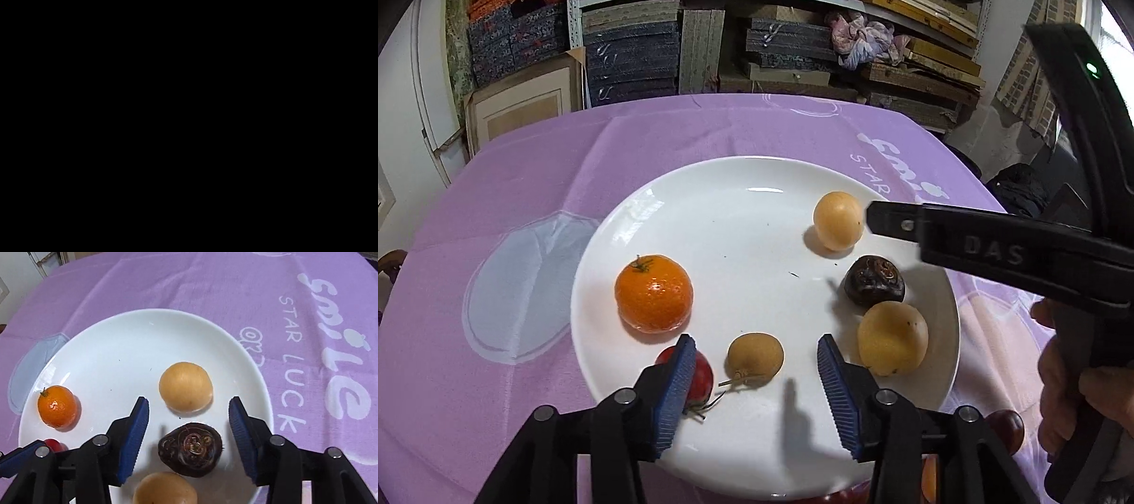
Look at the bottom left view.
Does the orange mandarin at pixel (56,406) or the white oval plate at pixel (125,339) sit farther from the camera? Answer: the white oval plate
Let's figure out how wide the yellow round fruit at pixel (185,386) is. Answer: approximately 4.4cm
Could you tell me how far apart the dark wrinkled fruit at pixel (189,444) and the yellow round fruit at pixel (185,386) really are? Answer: approximately 4.6cm
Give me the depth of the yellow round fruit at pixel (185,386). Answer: approximately 15.7cm
